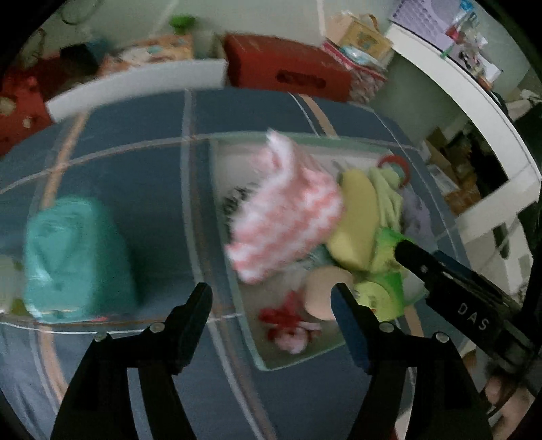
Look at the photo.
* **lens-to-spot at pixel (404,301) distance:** 21.5 cm.
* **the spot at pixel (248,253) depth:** 14.8 cm.
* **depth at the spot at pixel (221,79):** 32.7 cm.
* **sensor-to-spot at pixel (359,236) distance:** 18.6 cm.
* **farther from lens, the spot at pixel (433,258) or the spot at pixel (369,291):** The spot at pixel (369,291).
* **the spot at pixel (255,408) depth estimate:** 13.8 cm.
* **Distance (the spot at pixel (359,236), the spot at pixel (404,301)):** 12.4 cm.
